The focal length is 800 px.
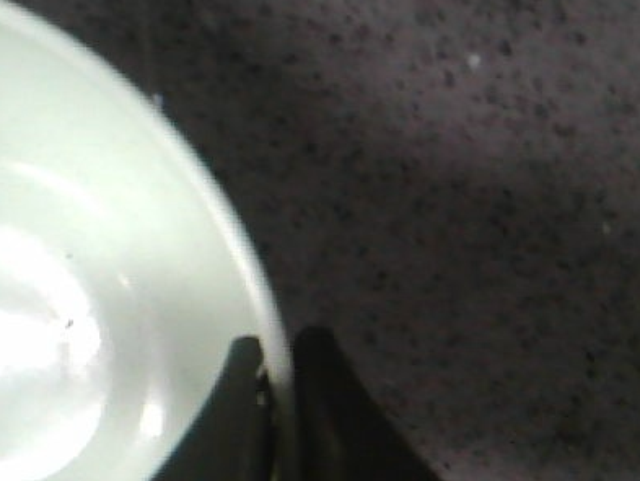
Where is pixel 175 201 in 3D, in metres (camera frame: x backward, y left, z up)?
(-0.131, 0.024, 0.006)

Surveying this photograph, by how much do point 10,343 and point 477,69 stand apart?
0.353 feet

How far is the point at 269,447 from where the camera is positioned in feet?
0.300

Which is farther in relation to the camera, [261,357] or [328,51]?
[328,51]

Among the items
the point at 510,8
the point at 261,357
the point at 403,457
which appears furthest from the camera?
the point at 510,8

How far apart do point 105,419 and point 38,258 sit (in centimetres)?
3.4

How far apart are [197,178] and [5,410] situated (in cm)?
8.2

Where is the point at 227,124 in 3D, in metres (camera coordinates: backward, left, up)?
(-0.163, 0.019, 0.024)

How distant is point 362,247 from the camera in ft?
0.541

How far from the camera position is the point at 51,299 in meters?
0.156

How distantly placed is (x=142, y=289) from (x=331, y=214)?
0.041m

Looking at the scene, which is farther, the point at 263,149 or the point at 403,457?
the point at 263,149

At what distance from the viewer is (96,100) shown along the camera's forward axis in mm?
126

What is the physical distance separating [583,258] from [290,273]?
0.058m

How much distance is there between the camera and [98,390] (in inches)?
6.23

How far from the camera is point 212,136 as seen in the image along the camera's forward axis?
163mm

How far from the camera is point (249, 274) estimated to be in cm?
10.4

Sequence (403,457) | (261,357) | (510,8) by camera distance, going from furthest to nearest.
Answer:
(510,8) → (261,357) → (403,457)

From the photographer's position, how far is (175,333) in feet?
0.482

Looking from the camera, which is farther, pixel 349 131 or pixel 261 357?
pixel 349 131

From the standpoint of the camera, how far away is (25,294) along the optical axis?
0.512ft

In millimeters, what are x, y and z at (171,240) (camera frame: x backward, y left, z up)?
(-138, 26, 0)

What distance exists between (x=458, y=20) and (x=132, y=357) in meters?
0.092
